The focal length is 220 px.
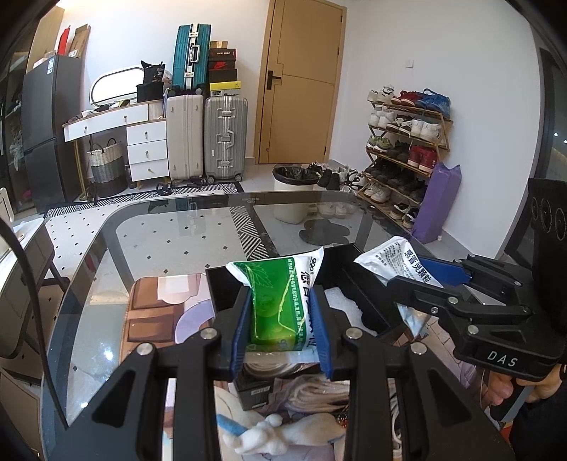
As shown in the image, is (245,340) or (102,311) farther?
(102,311)

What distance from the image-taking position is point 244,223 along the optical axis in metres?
0.428

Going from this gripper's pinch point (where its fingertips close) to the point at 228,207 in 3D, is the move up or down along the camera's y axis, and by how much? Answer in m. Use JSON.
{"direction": "up", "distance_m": 0.099}

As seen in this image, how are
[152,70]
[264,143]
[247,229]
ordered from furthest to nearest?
[264,143], [152,70], [247,229]

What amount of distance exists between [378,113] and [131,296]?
1819mm

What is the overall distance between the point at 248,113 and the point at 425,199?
5.901 ft

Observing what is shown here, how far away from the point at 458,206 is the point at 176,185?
2193mm

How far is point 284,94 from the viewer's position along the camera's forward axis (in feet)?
6.400

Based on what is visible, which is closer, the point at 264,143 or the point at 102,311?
the point at 102,311

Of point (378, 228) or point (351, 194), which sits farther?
point (351, 194)

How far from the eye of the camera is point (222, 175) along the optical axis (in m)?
1.738

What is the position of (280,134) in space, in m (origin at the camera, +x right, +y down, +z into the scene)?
(-0.029, -1.101, 2.203)

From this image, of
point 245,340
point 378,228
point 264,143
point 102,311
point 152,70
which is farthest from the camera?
point 264,143

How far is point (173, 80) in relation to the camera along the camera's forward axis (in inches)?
47.27

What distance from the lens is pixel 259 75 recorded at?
1743mm

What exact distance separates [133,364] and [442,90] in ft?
6.282

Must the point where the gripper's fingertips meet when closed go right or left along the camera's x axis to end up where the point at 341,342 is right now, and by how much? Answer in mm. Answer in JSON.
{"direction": "right", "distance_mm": 23}

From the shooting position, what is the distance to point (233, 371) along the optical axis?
65mm

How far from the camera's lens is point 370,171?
168.9 cm

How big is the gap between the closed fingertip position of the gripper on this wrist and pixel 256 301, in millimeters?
21

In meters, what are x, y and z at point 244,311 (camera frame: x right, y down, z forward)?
(-0.018, 0.036, 0.097)

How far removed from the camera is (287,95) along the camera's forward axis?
6.459 feet

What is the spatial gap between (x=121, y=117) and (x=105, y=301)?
1.698 metres

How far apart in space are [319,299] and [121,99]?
2.292m

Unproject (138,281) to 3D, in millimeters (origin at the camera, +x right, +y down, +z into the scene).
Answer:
(-203, 63, 252)

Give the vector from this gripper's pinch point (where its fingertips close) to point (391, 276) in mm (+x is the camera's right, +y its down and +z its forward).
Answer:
(77, -6, 7)

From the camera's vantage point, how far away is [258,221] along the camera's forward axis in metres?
0.444
